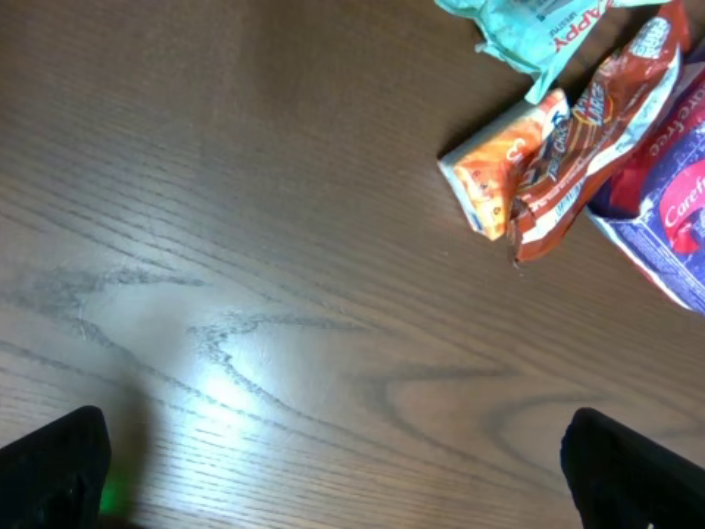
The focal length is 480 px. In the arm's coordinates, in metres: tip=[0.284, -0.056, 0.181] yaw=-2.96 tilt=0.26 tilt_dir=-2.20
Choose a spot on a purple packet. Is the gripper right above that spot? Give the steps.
Purple packet: at (698, 206)
Going straight down, the gripper lands at: (270, 231)
Error right in the image ≈ 0.222 m
Error up in the image ≈ 0.022 m
Image right, in the arm's axes = (cos(yaw), sin(yaw)) = (cos(-2.96), sin(-2.96)) = (-0.984, -0.181)
Image up, in the arm's axes = (-sin(yaw), cos(yaw)) = (0.181, -0.984)
Move = error right × image right + error up × image up = 0.222 × (-0.984, -0.181) + 0.022 × (0.181, -0.984) = (-0.214, -0.062) m
Target = tip + move = (0.284, -0.056) + (-0.214, -0.062) = (0.070, -0.118) m
Distance to move = √((-0.214)² + (-0.062)²) = 0.223 m
Lined up (within 0.02 m)? 0.223 ≥ 0.02, so no
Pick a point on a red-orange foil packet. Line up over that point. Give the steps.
Red-orange foil packet: at (592, 140)
Going straight down, the gripper lands at: (270, 231)
Error right in the image ≈ 0.164 m
Error up in the image ≈ 0.054 m
Image right, in the arm's axes = (cos(yaw), sin(yaw)) = (cos(-2.96), sin(-2.96)) = (-0.984, -0.181)
Image up, in the arm's axes = (-sin(yaw), cos(yaw)) = (0.181, -0.984)
Move = error right × image right + error up × image up = 0.164 × (-0.984, -0.181) + 0.054 × (0.181, -0.984) = (-0.152, -0.083) m
Target = tip + move = (0.284, -0.056) + (-0.152, -0.083) = (0.132, -0.139) m
Distance to move = √((-0.152)² + (-0.083)²) = 0.173 m
Lined up before the move (within 0.02 m)? 0.173 ≥ 0.02, so no
